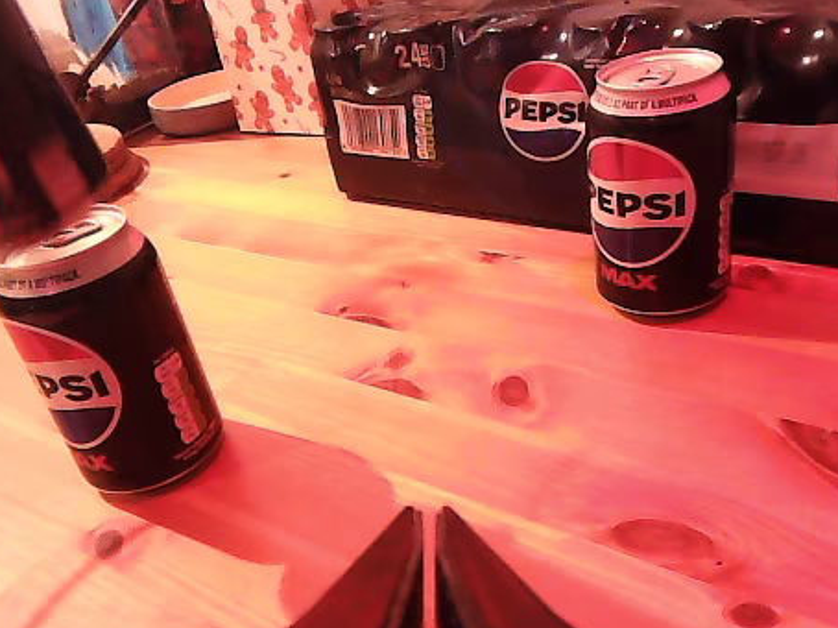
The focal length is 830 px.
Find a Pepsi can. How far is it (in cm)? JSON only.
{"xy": [83, 301], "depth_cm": 31.4}
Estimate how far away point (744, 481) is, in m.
0.316
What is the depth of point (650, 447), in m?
0.340
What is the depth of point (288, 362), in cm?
44.4
